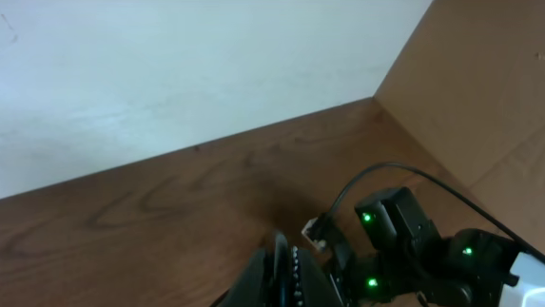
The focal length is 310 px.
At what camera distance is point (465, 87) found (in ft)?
2.649

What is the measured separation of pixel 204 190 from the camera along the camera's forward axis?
650 mm

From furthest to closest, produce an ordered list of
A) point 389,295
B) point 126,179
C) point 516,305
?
point 126,179
point 389,295
point 516,305

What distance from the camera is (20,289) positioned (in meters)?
0.462

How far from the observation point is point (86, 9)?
1.303ft

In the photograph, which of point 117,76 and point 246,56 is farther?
point 246,56

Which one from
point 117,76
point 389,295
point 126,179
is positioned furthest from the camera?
point 126,179

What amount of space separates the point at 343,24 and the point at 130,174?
562mm

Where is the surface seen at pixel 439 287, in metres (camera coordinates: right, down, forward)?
(0.167, 0.134, 0.300)

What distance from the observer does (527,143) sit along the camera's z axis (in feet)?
2.372

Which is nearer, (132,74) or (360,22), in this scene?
(132,74)

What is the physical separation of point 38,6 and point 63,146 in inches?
9.44

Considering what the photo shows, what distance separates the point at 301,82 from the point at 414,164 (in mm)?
411

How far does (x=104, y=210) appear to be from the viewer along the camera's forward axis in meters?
0.569

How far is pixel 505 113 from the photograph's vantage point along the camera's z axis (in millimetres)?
745

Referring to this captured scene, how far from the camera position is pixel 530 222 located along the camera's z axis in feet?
2.487

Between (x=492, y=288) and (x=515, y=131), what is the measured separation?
638 millimetres

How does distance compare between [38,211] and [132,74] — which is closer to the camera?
[132,74]

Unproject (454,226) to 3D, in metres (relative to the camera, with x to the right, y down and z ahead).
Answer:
(0.458, 0.185, 0.759)

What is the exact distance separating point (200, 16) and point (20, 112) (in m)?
0.295

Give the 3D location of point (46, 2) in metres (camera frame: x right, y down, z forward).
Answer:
(-0.266, -0.178, 0.369)

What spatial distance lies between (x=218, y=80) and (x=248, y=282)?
57.9cm

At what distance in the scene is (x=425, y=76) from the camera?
89.0 cm
